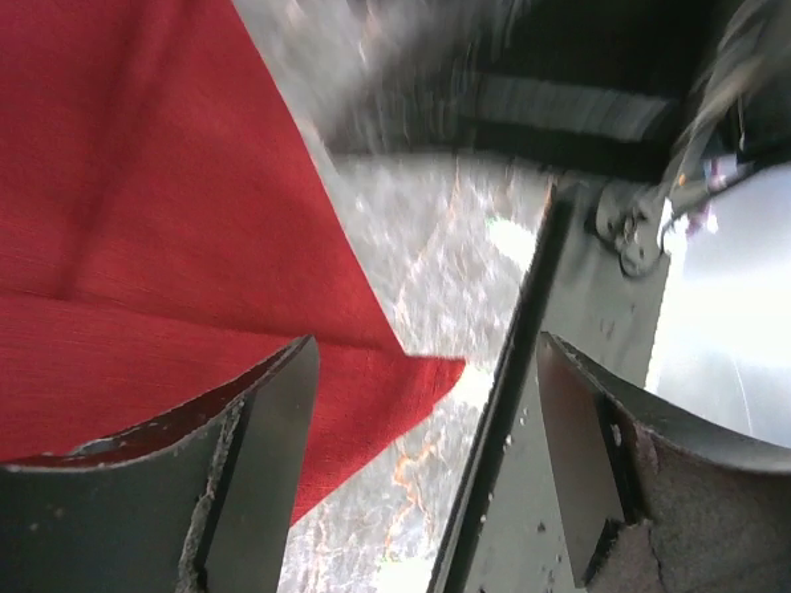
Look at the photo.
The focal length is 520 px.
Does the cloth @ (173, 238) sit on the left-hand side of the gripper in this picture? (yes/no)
yes
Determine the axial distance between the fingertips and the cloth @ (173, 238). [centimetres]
5.5
